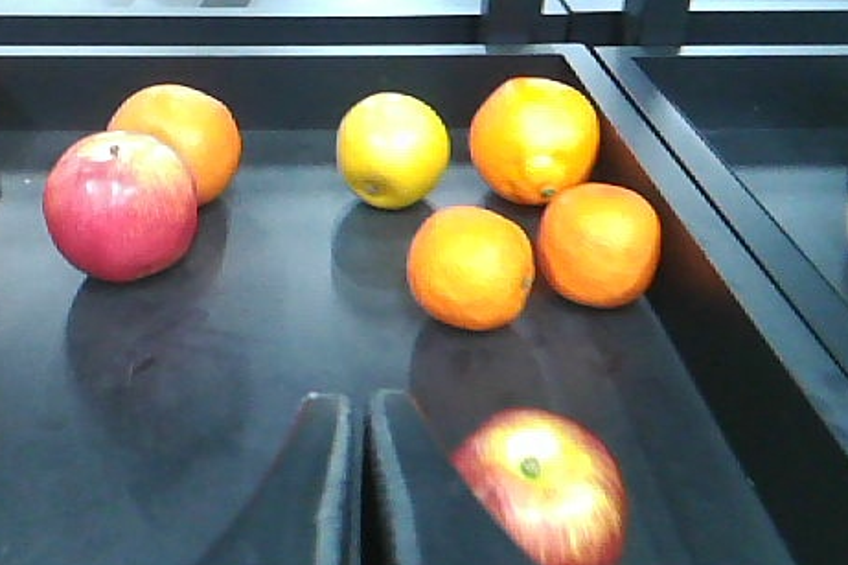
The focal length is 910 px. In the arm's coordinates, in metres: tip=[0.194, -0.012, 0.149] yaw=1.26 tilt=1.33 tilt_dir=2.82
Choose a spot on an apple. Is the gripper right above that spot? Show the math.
Apple: pixel (118, 197)
Spot straight below the gripper: (354, 464)
Error right in the picture ≈ -0.123 m
Error up in the picture ≈ 0.369 m
Picture right, in the arm's axes = (cos(yaw), sin(yaw)) = (cos(1.26), sin(1.26)) = (0.306, 0.952)
Picture up, in the arm's axes = (-sin(yaw), cos(yaw)) = (-0.952, 0.306)
Move = error right · picture right + error up · picture up = -0.123 · (0.306, 0.952) + 0.369 · (-0.952, 0.306) = (-0.389, -0.004) m
New position = tip + move = (0.194, -0.012) + (-0.389, -0.004) = (-0.195, -0.016) m
Length of the move = √((-0.389)² + (-0.004)²) = 0.389 m
Lined up (within 0.02 m)? 0.389 ≥ 0.02, so no
